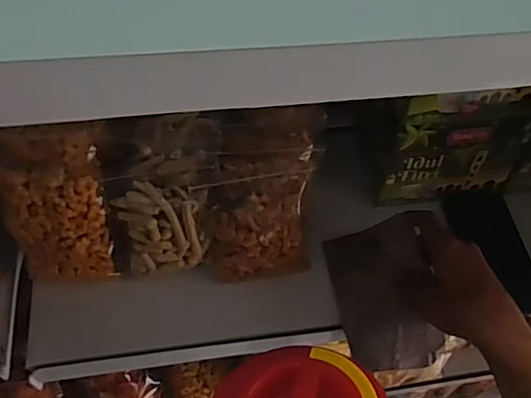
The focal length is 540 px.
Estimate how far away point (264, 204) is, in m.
0.523
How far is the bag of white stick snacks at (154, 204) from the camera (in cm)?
55.2
